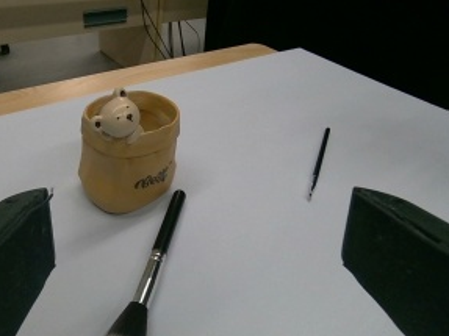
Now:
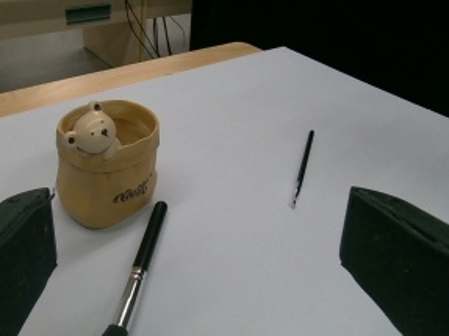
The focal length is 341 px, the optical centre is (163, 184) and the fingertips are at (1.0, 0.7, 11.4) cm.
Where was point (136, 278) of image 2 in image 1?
[155, 260]
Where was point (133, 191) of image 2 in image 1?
[154, 178]
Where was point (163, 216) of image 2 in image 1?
[181, 204]
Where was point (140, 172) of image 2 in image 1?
[160, 159]
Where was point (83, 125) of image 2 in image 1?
[109, 110]
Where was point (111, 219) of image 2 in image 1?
[132, 205]
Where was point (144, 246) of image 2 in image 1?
[163, 231]
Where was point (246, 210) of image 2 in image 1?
[262, 201]
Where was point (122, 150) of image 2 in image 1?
[145, 136]
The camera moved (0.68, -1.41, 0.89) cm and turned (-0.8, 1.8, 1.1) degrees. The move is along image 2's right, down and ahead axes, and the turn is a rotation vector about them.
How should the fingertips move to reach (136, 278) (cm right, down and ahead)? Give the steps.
Same point in image 1: (155, 260)
Lens distortion: small
Without the rotation = (155, 260) rotated by (0.8, -1.8, -1.1) degrees = (146, 255)
Disparity in y = 255 - 278 = -23 px
Pixels from centre = 255 - 184 = 71 px
Depth = (focal length · move down - pixels from centre · move ahead) / disparity = (341 · (-1.41) - 71 · 0.89) / (-23) = (-480.81 - 63.19) / (-23) = -544 / (-23) = 23.7 cm
Right of the camera = (x - centre x) · depth / focal length = (136 - 163) · 23.7 / 341 = -1.9 cm
Down from the camera = (y - centre y) · depth / focal length = (278 - 184) · 23.7 / 341 = 6.5 cm
Offset = (right, down, depth) - fingertips = (-1.9, 6.5, 23.7) - (1.0, 0.7, 11.4) = (-2.9, 5.8, 12.3) cm
Between the fingers? no
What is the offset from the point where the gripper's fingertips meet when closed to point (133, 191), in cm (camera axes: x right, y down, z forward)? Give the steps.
Same point in image 1: (154, 178)
Lens distortion: small
Without the rotation = (154, 178) rotated by (0.8, -1.8, -1.1) degrees = (143, 174)
Disparity in y = 174 - 191 = -17 px
Pixels from centre = 174 - 184 = -10 px
Depth = (focal length · move down - pixels from centre · move ahead) / disparity = (341 · (-1.41) - (-10) · 0.89) / (-17) = (-480.81 - (-8.9)) / (-17) = -471.91 / (-17) = 27.8 cm
Right of the camera = (x - centre x) · depth / focal length = (133 - 163) · 27.8 / 341 = -2.4 cm
Down from the camera = (y - centre y) · depth / focal length = (191 - 184) · 27.8 / 341 = 0.6 cm
Offset = (right, down, depth) - fingertips = (-2.4, 0.6, 27.8) - (1.0, 0.7, 11.4) = (-3.4, -0.1, 16.4) cm
Between the fingers? no
